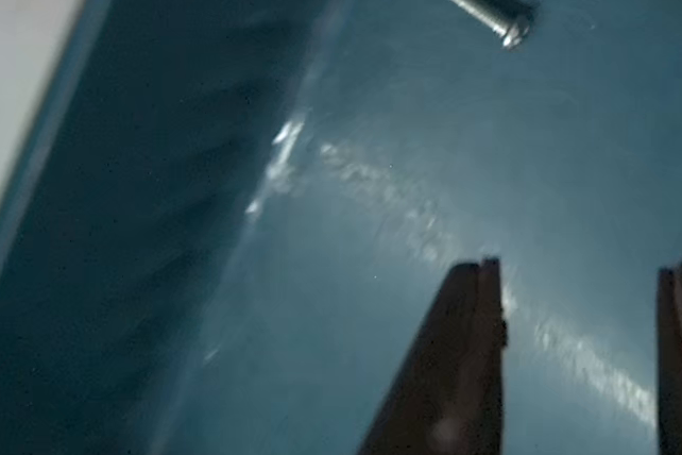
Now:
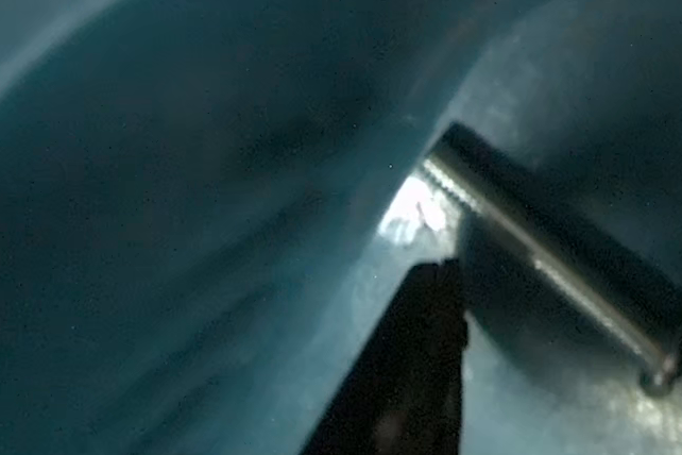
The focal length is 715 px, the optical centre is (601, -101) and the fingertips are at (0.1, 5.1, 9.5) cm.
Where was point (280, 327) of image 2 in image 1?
[296, 58]
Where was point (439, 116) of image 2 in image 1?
out of view
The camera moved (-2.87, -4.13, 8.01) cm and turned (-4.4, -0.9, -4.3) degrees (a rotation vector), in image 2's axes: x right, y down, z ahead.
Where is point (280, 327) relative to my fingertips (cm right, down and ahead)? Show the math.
Match in image 1: (296, 58)
Lens distortion: small
With the camera's turn undone = (296, 58) rotated by (4.4, 0.9, 4.3) degrees = (304, -22)
Disparity in y = -22 − 327 = -349 px
Pixels from centre = -22 − (-101) = 79 px
Depth = (focal length × move down − pixels from centre × move ahead) ÷ disparity = (715 × (-4.13) − 79 × 8.01) ÷ (-349) = (-2952.95 − 632.79) ÷ (-349) = -3585.74 ÷ (-349) = 10.3 cm
Right of the camera ≈ -4.6 cm
Down from the camera ≈ 5.8 cm
From the fingertips = (right, down, depth) − fingertips = (-4.6, 5.8, 10.3) − (0.1, 5.1, 9.5) = (-4.7, 0.7, 0.8) cm
Between the fingers? maybe
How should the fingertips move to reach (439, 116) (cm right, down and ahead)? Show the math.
Match in image 1: out of view, so can't triangulate
Depth by eye ≈ 10.2 cm
Right of the camera ≈ -2.3 cm
Down from the camera ≈ 2.9 cm
From the fingertips = (right, down, depth) − fingertips = (-2.3, 2.9, 10.2) − (0.1, 5.1, 9.5) = (-2.4, -2.2, 0.7) cm
Between the fingers? no
